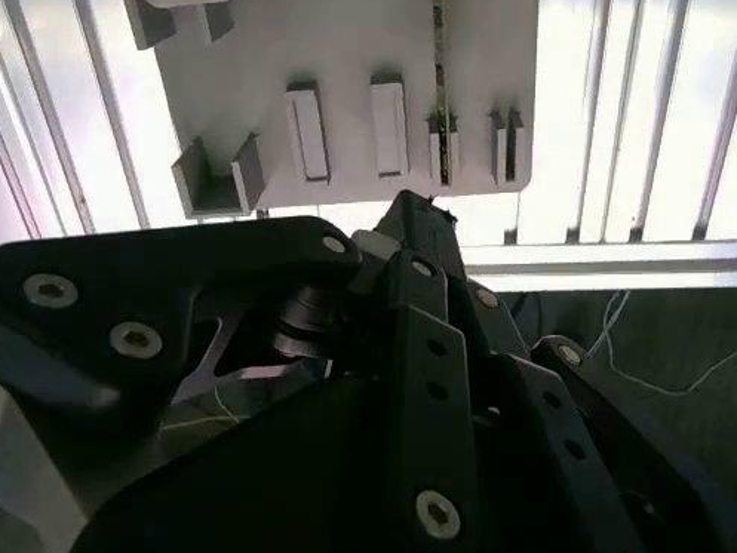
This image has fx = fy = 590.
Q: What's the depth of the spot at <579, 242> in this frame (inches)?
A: Close to 15.0 in.
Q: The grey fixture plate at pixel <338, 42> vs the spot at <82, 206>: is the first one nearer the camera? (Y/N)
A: Y
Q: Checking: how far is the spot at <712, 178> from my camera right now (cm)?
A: 34.9 cm, roughly.
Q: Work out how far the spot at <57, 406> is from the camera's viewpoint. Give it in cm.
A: That's 6.9 cm.
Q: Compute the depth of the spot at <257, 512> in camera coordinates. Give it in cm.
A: That's 6.3 cm.
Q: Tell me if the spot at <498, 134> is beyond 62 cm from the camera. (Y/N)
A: N
